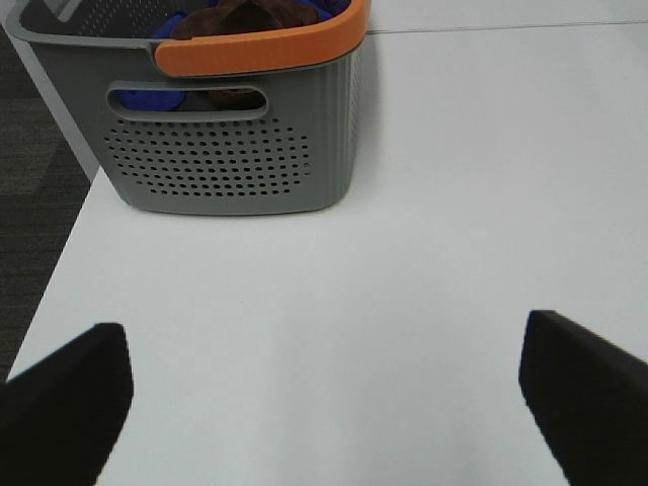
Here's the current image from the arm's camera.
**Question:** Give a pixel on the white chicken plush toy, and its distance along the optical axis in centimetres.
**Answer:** not found

**Question:** How far from the camera would you say pixel [454, 213] is?
**Answer:** around 47.6cm

**Question:** the depth at the grey perforated basket at [224, 151]?
**Answer:** around 40.9cm

**Question:** At what distance from the camera does pixel [593, 406] appear?
**Answer:** around 9.5cm

